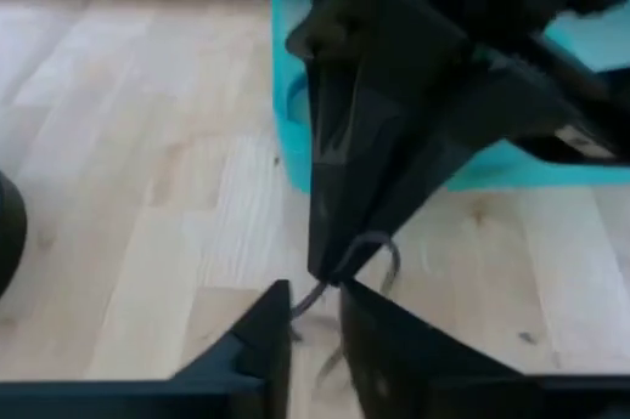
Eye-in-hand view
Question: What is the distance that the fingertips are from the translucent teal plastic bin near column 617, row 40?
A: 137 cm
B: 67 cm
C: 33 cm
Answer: C

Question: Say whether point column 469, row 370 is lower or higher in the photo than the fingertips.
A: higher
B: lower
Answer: B

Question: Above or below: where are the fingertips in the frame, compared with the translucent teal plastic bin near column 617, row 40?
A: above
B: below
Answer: B

